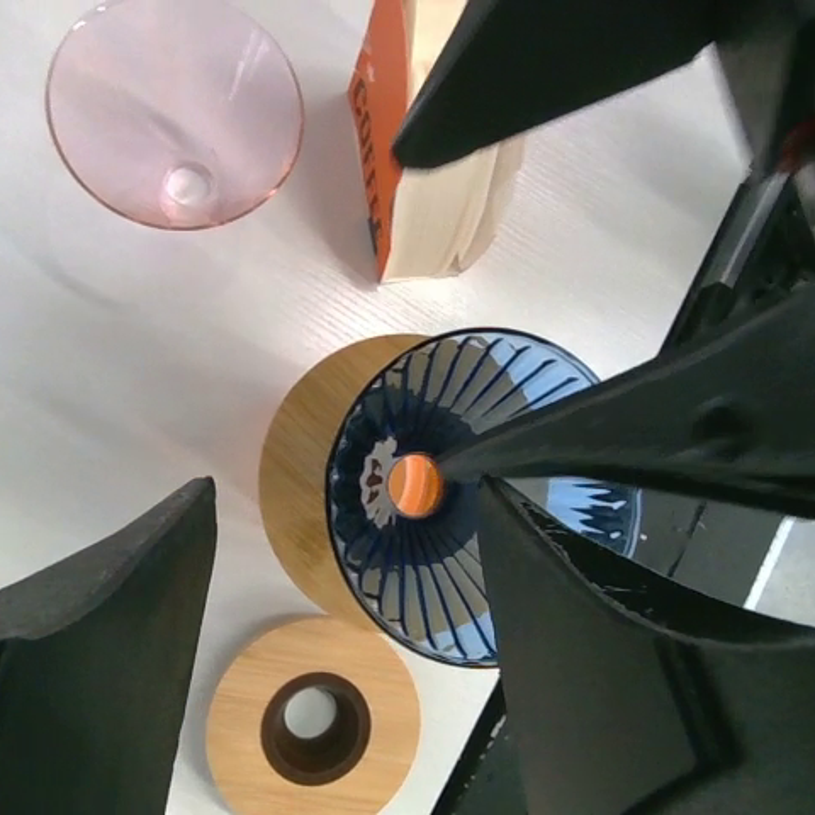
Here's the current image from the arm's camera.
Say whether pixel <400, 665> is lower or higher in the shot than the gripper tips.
Lower
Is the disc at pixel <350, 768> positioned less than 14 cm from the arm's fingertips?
No
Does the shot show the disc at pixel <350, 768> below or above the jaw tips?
Below
